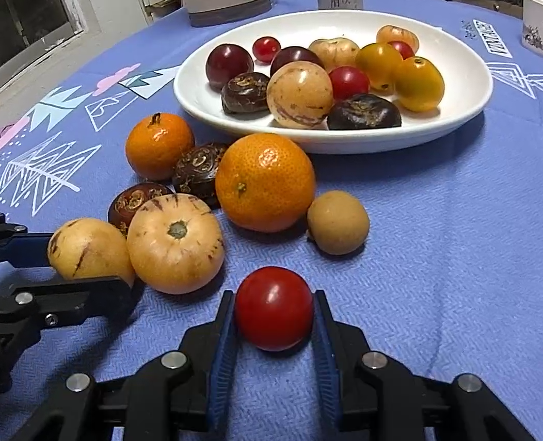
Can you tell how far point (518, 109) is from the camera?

Roughly 20.2 cm from the viewpoint.

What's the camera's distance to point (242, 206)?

I'd estimate 13.8 cm.

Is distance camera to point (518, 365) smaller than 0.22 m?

yes

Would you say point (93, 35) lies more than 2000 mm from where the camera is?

no

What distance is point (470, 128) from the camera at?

Roughly 19.1 cm.

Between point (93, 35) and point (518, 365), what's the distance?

164.7 cm or so.

